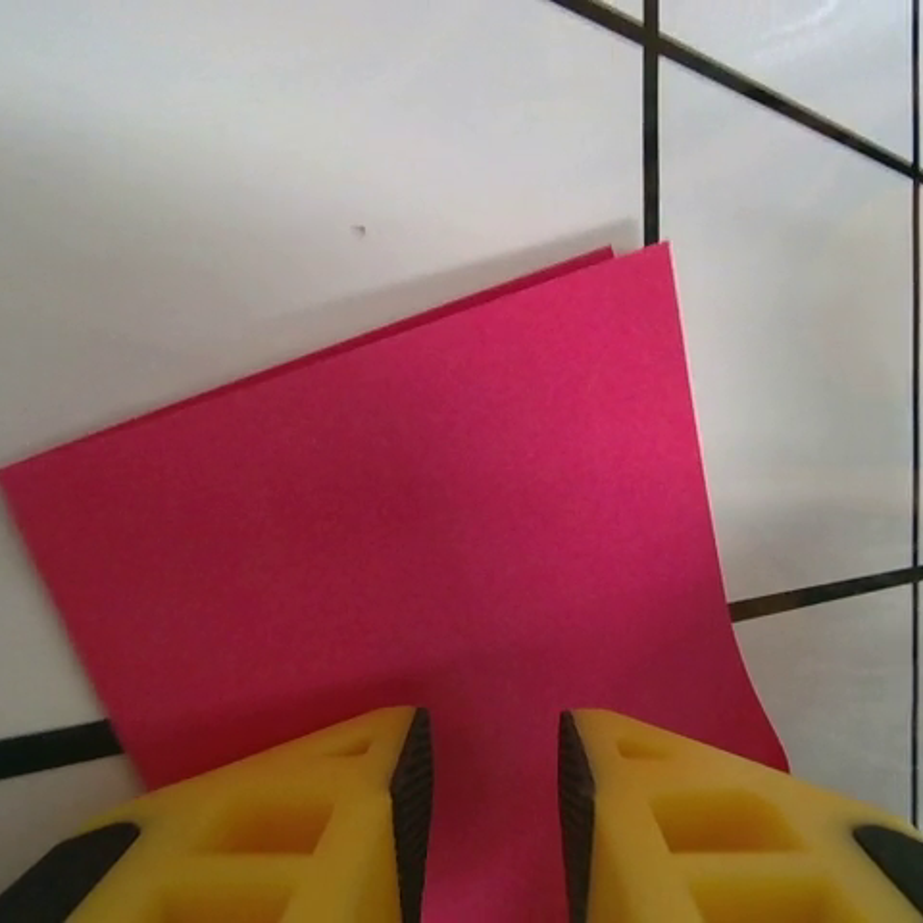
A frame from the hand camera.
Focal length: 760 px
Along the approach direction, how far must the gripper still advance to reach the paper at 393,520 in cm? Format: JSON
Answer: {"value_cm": 1.6}
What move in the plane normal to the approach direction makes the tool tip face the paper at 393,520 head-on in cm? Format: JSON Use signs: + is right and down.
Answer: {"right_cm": -1.3, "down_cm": -2.2}
